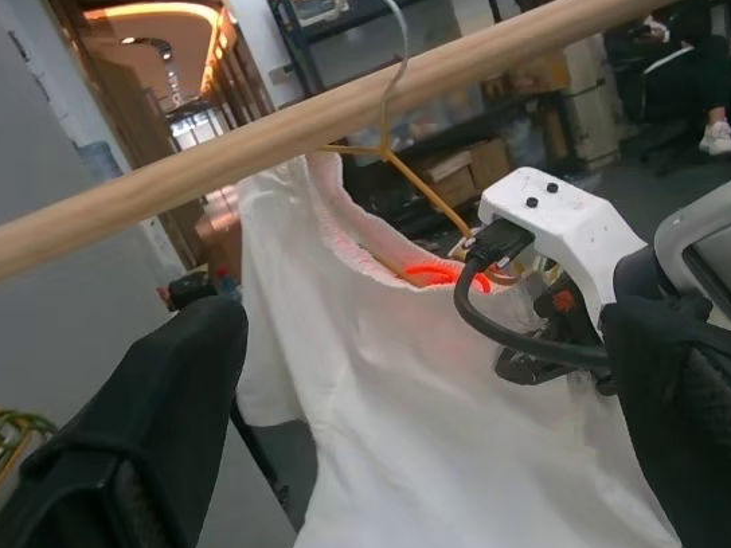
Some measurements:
Input: Quick one: depth of the wooden rod at pixel [221, 153], in cm? Tell me briefly.
Output: Roughly 30.1 cm from the viewpoint.
Input: So is pixel [609, 288] further from the camera than 10 cm, would you say? Reply YES or NO.
Output: YES
Input: Distance from camera to pixel [605, 226]: does it exceed 10 cm? Reply YES or NO.
Output: YES
Input: Could you check if pixel [325, 375] is closer to the camera than 30 cm? Reply YES or NO.
Output: NO
Input: Is it the case that pixel [207, 337] is closer to the camera than pixel [374, 349]? Reply YES or NO.
Output: YES
